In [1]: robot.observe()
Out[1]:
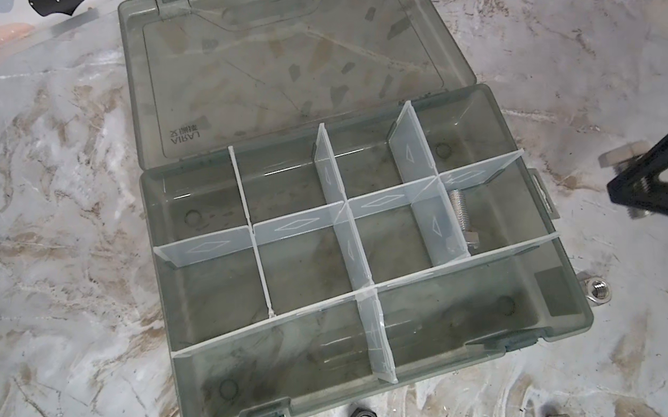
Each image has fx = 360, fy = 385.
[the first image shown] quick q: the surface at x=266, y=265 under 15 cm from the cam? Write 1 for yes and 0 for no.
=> 0
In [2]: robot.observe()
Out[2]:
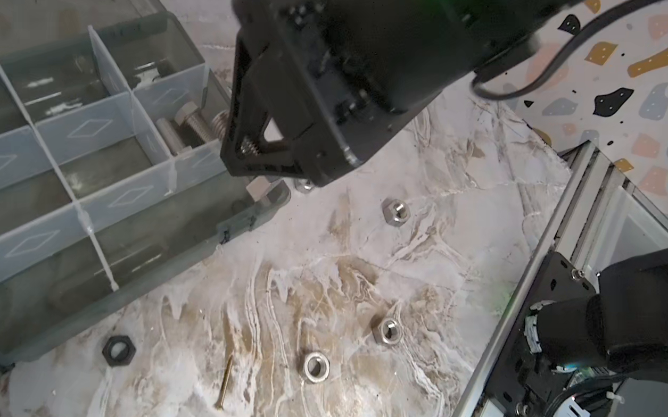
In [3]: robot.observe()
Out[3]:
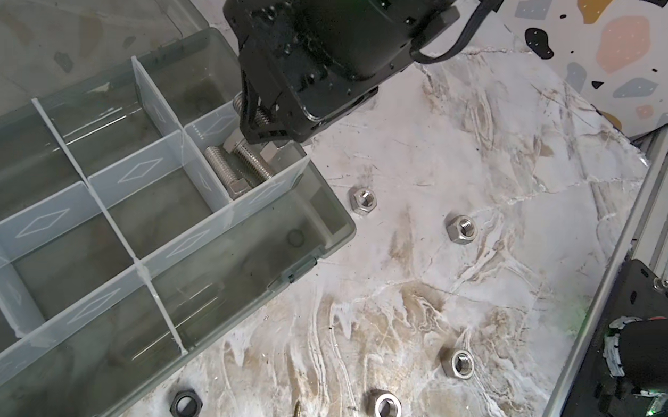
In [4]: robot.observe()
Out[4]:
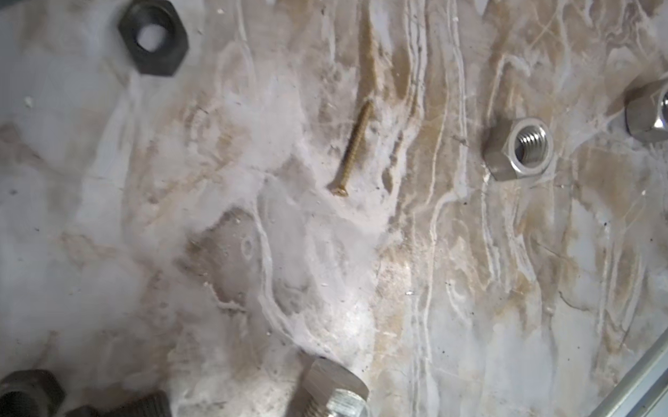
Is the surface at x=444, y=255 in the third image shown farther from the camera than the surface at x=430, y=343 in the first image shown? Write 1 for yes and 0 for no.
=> 1
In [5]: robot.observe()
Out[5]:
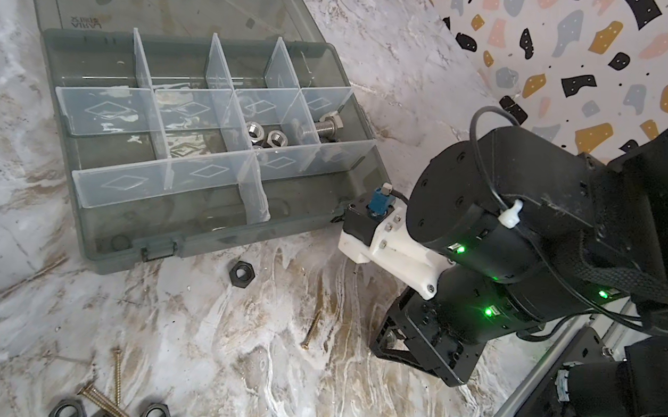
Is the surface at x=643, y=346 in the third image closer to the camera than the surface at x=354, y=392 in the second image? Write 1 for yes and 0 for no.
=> 0
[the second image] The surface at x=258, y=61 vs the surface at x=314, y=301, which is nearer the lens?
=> The surface at x=258, y=61
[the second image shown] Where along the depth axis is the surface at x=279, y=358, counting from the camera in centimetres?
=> 29.4 cm
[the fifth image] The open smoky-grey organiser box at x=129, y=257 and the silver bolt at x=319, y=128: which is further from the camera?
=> The silver bolt
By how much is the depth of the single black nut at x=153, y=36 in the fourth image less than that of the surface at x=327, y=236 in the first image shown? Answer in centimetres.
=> 18.8 cm
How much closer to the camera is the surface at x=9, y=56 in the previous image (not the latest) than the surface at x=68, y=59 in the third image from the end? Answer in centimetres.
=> 17.9 cm
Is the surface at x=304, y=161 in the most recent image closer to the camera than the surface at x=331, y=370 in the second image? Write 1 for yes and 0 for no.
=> 0
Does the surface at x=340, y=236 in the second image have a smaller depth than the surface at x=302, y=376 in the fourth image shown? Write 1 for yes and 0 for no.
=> 0
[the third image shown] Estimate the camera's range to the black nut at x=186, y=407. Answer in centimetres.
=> 23.8 cm
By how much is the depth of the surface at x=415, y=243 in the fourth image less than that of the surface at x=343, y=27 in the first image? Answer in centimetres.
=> 23.7 cm
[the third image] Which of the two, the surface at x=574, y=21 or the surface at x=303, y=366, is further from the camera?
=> The surface at x=574, y=21
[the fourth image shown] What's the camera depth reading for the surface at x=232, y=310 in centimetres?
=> 13.9 cm
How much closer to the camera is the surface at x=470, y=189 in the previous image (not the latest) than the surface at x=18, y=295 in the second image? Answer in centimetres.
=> 5.3 cm
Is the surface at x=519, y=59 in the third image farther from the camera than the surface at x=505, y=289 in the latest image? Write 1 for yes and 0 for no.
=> 1
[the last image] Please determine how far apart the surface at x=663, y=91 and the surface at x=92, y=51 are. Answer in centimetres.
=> 73.7 cm
